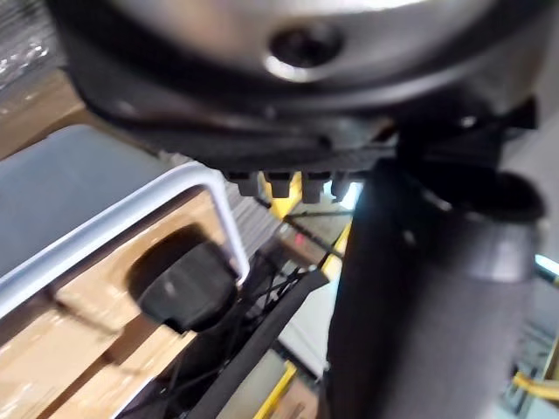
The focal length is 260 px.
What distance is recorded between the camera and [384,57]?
0.041 m

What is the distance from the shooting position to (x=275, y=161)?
0.203ft

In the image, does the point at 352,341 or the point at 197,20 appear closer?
the point at 197,20

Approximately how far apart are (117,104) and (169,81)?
12mm

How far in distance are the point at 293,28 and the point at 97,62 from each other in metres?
0.033

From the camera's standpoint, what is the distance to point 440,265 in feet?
0.139

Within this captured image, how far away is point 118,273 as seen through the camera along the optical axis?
13.15 inches

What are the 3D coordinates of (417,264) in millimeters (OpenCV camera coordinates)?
(22, 7, 45)

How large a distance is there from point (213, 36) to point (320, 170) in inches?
1.53

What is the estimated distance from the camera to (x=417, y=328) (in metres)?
0.045

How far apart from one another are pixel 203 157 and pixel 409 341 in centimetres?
5.8

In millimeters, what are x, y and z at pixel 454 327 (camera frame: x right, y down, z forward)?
(28, 18, 44)

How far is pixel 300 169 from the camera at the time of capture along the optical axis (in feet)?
0.225

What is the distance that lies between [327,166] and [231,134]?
0.024 meters

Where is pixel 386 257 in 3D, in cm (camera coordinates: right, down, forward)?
(1.8, 0.7, 5.0)

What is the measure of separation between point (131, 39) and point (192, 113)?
0.013 m

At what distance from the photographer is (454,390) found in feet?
0.153

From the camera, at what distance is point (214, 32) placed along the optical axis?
3.9 centimetres

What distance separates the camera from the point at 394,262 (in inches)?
1.92
